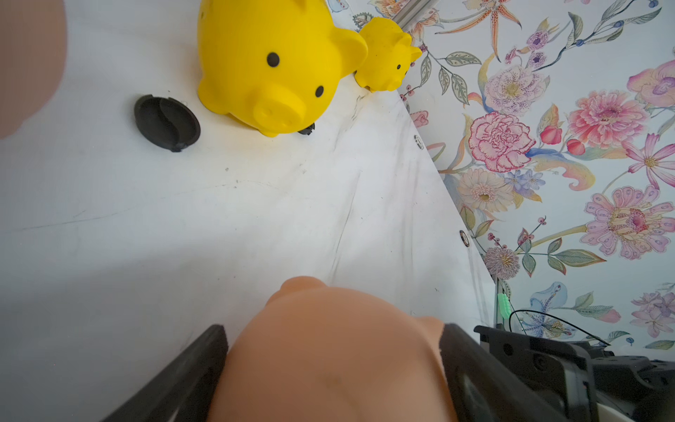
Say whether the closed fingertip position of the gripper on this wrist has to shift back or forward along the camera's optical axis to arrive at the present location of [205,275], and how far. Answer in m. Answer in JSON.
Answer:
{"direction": "forward", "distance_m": 0.041}

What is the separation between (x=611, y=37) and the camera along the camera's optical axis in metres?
0.49

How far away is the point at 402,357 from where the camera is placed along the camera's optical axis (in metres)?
0.08

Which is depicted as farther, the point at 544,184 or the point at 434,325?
the point at 544,184

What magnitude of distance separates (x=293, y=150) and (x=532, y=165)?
0.65 meters

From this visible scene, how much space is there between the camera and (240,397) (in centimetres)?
7.1

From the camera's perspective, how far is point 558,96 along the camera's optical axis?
1.789 ft

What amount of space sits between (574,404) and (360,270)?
0.16 metres

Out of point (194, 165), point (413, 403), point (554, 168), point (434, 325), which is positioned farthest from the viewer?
point (554, 168)

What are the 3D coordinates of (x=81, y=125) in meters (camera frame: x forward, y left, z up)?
(0.122, 0.131, 0.039)

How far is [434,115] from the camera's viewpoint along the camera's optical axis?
2.280 feet

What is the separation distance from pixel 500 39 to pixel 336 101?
0.53 meters

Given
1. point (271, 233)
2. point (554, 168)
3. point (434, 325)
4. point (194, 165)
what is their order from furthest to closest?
point (554, 168) → point (271, 233) → point (194, 165) → point (434, 325)

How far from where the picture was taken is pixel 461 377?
8.3cm

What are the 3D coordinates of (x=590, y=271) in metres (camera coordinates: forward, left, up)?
(0.566, -0.615, -0.147)

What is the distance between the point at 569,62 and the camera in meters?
0.53

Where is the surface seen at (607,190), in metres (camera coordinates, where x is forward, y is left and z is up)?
(0.528, -0.611, 0.032)

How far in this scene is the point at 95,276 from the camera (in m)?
0.10

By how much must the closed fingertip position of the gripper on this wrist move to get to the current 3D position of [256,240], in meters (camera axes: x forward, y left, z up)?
(0.073, 0.056, 0.027)

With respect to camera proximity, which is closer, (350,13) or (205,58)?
(205,58)

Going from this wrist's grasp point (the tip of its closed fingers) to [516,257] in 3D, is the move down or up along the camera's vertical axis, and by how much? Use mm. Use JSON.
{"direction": "down", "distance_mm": 82}

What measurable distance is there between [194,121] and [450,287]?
16.34 inches

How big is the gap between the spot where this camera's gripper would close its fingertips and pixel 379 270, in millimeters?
177

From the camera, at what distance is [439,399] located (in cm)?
7.7

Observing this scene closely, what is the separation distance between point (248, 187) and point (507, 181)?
68.9 cm

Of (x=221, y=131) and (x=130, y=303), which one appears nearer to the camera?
(x=130, y=303)

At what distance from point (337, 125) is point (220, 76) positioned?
0.20 m
